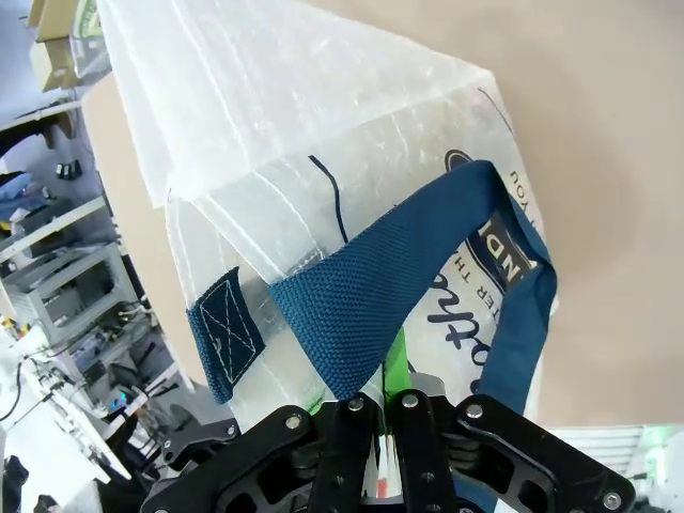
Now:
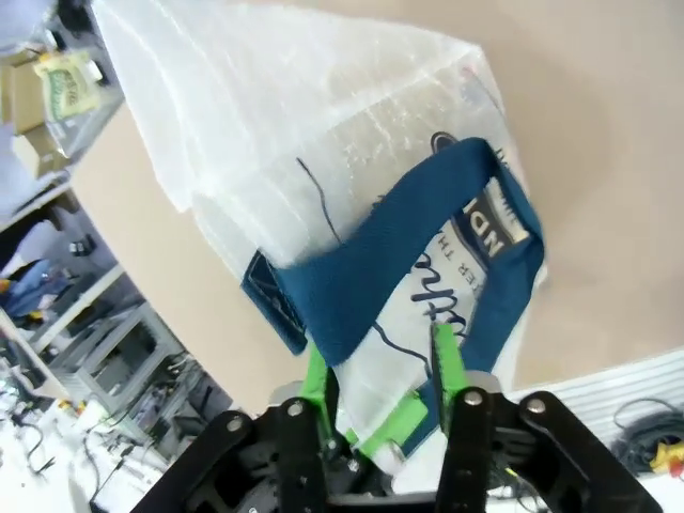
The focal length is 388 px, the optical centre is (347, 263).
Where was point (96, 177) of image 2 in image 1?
[110, 103]
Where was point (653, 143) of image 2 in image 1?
[671, 229]
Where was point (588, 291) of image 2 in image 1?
[569, 350]
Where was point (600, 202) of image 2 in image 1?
[606, 270]
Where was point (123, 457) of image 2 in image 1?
[52, 391]
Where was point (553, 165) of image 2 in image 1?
[573, 222]
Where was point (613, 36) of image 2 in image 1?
[666, 120]
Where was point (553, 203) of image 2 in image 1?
[562, 258]
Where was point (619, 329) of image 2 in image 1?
[587, 394]
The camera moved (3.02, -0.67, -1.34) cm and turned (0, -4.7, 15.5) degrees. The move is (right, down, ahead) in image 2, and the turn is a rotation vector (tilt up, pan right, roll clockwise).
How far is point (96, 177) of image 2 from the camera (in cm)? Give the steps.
Match in image 1: (110, 103)
Lens distortion: too large to triangulate
Estimated depth ≈ 51.0 cm
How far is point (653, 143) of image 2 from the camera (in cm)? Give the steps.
Match in image 1: (671, 229)
Lens distortion: too large to triangulate
Estimated depth ≈ 26.8 cm
